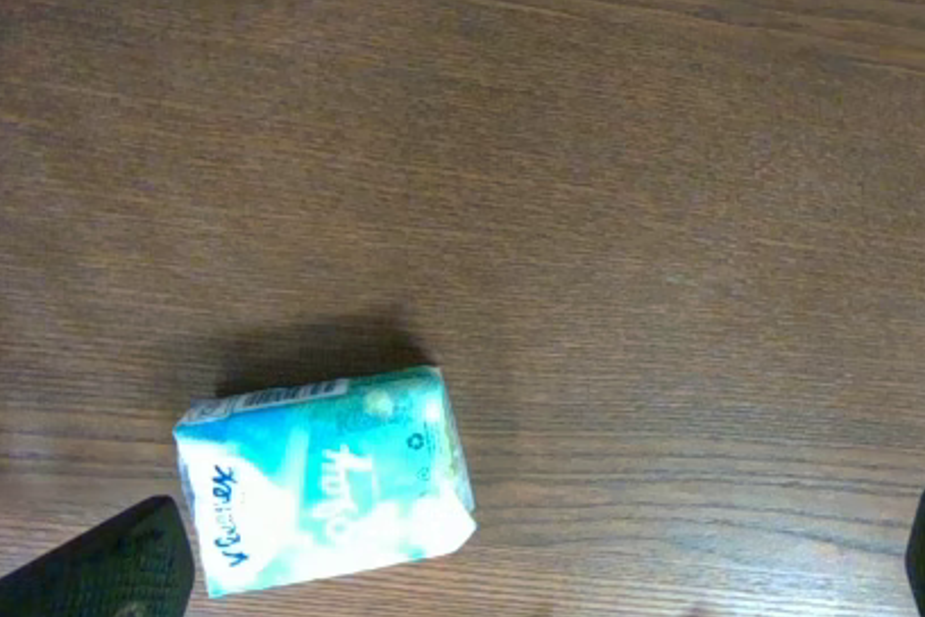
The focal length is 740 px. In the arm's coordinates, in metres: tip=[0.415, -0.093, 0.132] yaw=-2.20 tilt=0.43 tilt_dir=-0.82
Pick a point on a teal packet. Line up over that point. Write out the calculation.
Teal packet: pixel (323, 468)
Spot straight below the gripper: (516, 364)
Offset right in the picture: about -0.053 m
Offset up in the picture: about -0.024 m
Picture right, in the arm's axes = (cos(yaw), sin(yaw)) = (cos(-2.20), sin(-2.20)) = (-0.589, -0.808)
Picture up, in the arm's axes = (-sin(yaw), cos(yaw)) = (0.808, -0.589)
Move = offset right * picture right + offset up * picture up = -0.053 * (-0.589, -0.808) + (-0.024) * (0.808, -0.589) = (0.012, 0.057) m
Target = tip + move = (0.415, -0.093) + (0.012, 0.057) = (0.427, -0.036) m
Distance to move = sqrt(0.012^2 + 0.057^2) = 0.058 m
Lined up before the move (within 0.02 m)? 0.058 >= 0.02, so no
